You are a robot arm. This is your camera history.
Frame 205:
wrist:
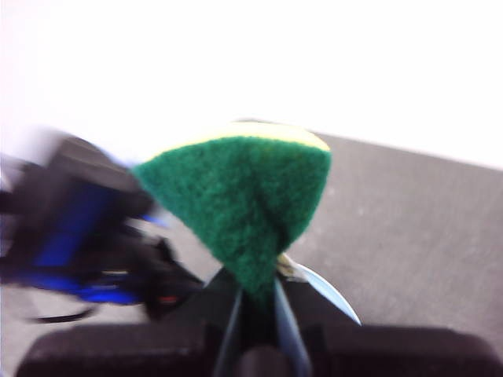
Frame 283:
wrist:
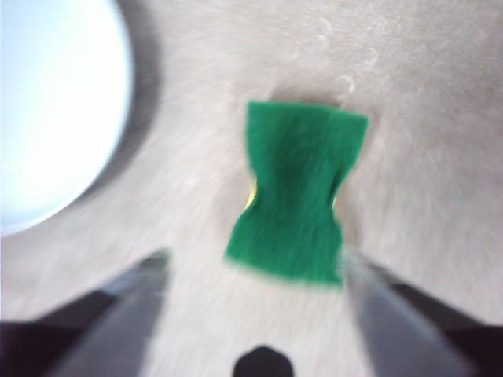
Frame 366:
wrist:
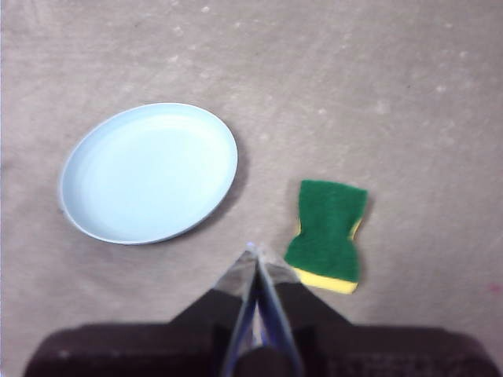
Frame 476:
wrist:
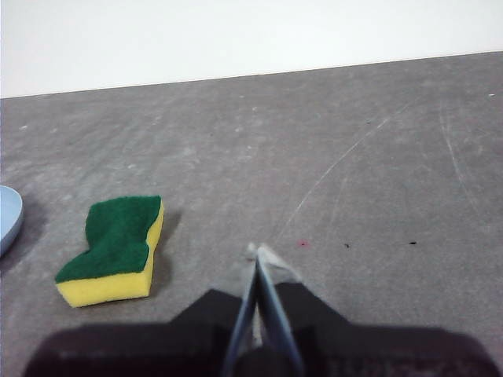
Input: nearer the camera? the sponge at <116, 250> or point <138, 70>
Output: sponge at <116, 250>
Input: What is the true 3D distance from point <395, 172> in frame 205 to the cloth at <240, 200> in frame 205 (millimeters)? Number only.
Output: 685
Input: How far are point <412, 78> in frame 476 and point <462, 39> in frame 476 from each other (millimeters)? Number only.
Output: 168
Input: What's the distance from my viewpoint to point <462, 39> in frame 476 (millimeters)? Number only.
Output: 681
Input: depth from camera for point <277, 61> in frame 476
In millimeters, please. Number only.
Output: 733
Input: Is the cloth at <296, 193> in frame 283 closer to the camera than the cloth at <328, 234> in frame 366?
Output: Yes.
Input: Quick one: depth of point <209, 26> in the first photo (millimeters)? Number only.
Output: 933
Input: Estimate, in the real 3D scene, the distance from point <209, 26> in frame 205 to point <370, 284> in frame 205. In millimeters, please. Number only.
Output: 757
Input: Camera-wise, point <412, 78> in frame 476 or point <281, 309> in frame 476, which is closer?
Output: point <281, 309> in frame 476
